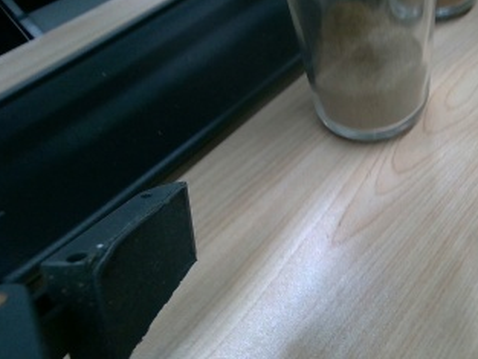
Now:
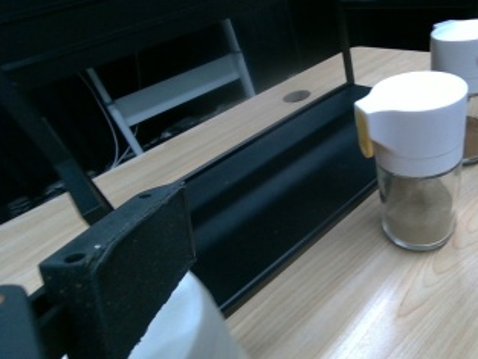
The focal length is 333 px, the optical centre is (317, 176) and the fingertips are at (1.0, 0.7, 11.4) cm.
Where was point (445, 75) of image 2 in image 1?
out of view
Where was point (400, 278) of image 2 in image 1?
[341, 185]
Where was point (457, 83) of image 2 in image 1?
out of view
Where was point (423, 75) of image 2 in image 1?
out of view
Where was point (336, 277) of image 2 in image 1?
[244, 190]
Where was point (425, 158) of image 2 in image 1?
out of view
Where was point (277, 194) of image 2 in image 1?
[170, 82]
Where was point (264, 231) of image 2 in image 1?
[143, 133]
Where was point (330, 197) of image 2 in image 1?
[245, 78]
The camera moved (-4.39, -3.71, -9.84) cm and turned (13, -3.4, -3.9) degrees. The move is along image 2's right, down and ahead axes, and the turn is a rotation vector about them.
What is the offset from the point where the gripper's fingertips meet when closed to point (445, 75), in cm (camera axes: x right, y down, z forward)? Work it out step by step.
In image 1: out of view, so can't triangulate
Estimated depth ~ 21.6 cm
Right of the camera = (x - centre x) * depth / focal length = (445 - 317) * 21.6 / 333 = 8.3 cm
Down from the camera = (y - centre y) * depth / focal length = (75 - 176) * 21.6 / 333 = -6.6 cm
From the fingertips = (right, down, depth) - fingertips = (8.3, -6.6, 21.6) - (1.0, 0.7, 11.4) = (7.3, -7.3, 10.2) cm
Would the fingertips close on that exact spot? no
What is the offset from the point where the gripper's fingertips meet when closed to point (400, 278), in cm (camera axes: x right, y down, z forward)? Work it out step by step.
In image 1: (341, 185)
Lens distortion: small
Corrected for the turn = (341, 185) rotated by (-13, 3.4, 3.9) degrees = (359, 265)
Disparity in x = 359 - 400 = -41 px
Pixels from centre = 359 - 317 = 42 px
Depth = (focal length * move right - pixels from centre * move ahead) / disparity = (333 * (-4.39) - 42 * (-9.84)) / (-41) = (-1461.87 - (-413.28)) / (-41) = -1048.59 / (-41) = 25.6 cm
Right of the camera = (x - centre x) * depth / focal length = (400 - 317) * 25.6 / 333 = 6.4 cm
Down from the camera = (y - centre y) * depth / focal length = (278 - 176) * 25.6 / 333 = 7.8 cm
From the fingertips = (right, down, depth) - fingertips = (6.4, 7.8, 25.6) - (1.0, 0.7, 11.4) = (5.4, 7.1, 14.2) cm
Would the fingertips close on that exact spot? no
